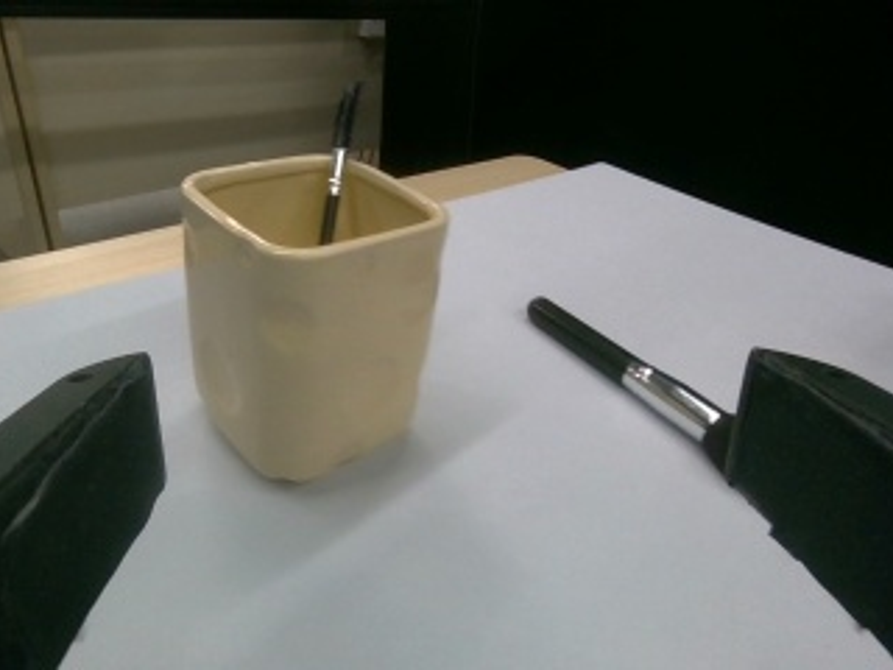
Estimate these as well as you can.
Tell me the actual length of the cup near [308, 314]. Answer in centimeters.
13.3
